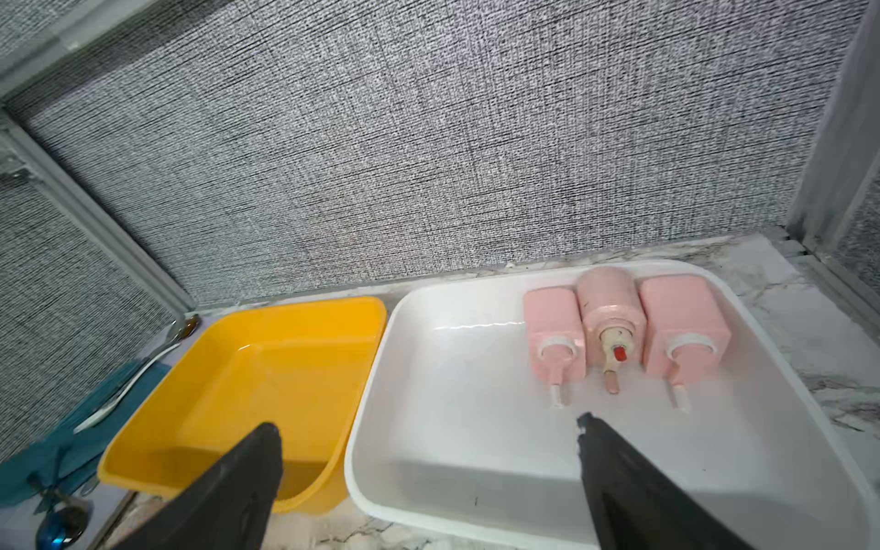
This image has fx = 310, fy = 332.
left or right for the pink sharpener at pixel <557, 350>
Right.
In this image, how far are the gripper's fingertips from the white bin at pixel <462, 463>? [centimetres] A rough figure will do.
27 cm.
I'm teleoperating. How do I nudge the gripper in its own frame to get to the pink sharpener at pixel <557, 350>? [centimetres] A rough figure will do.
12 cm to the right; 11 cm down; 17 cm forward.
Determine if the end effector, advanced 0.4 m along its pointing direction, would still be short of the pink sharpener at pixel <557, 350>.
No.
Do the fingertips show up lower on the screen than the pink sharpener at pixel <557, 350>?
Yes.
